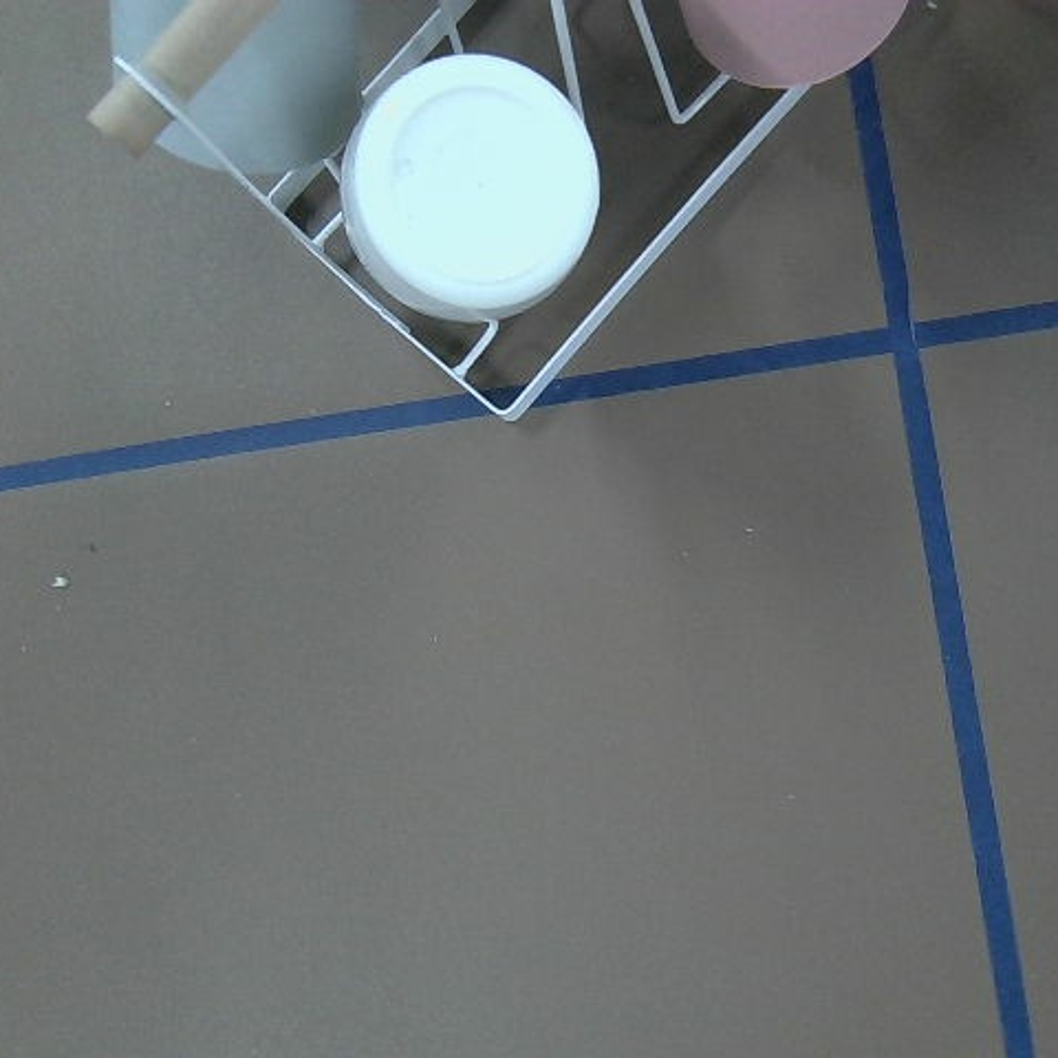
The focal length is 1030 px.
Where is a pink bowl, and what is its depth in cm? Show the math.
Pixel: (763, 42)
Edges: (697, 44), (878, 44)
Span in pixels = 878 - 697 = 181 px
Actual span ~ 5.8 cm
Depth = focal length * actual span / span in pixels = 1030 * 5.8 / 181 = 33.0 cm
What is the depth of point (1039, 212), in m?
0.383
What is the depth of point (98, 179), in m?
0.423
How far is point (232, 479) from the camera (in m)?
0.408
